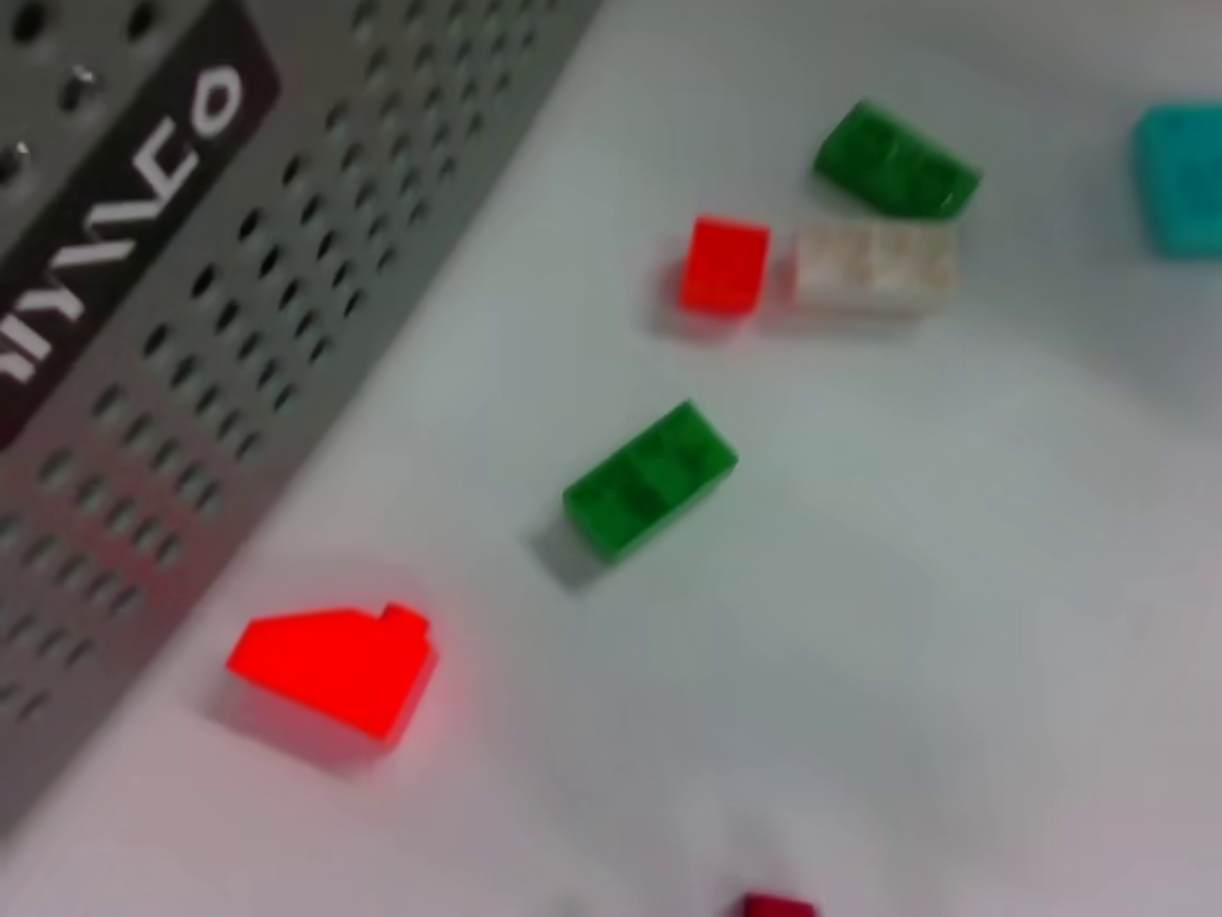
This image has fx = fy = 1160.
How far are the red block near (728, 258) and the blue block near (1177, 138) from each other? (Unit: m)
About 0.100 metres apart.

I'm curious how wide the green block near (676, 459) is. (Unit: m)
Approximately 0.016 metres.

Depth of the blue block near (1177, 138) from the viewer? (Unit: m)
Roughly 0.247 metres.

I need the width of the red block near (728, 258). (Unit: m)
Best guess: 0.016 metres.

